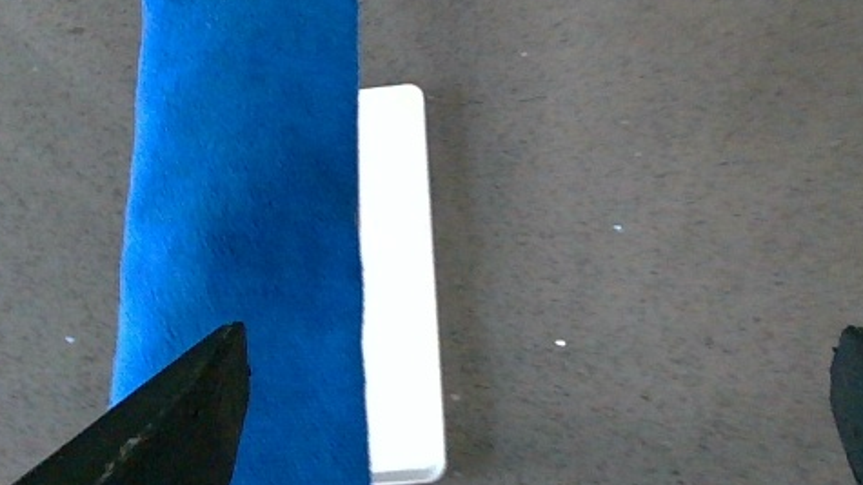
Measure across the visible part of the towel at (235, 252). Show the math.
Real size ≈ 9.3 cm
Endpoints: (125, 256), (359, 248)
Size in pixels = √((359 − 125)² + (256 − 248)²) = 234 px
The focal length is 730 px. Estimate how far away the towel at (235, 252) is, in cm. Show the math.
Distance = focal length × real size ÷ size in pixels = 730 × 9.3 ÷ 234 = 29.0 cm
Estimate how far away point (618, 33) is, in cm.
50.5
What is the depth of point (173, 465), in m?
0.08
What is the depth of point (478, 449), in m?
0.40
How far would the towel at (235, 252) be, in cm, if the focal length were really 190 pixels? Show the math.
Distance = focal length × real size ÷ size in pixels = 190 × 9.3 ÷ 234 = 7.6 cm
